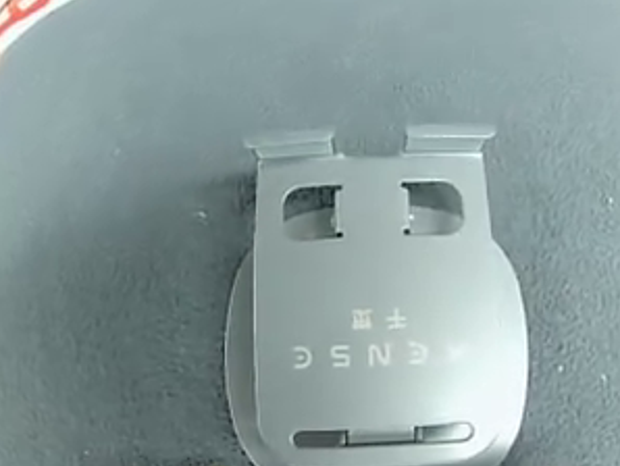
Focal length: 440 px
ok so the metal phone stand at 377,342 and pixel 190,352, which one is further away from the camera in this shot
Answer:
Pixel 190,352
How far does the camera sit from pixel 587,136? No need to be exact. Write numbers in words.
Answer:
One hundred twenty-four millimetres
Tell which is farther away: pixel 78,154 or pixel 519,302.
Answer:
Pixel 78,154
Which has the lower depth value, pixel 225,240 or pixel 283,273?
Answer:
Pixel 283,273
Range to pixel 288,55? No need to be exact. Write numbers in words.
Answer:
One hundred forty-eight millimetres
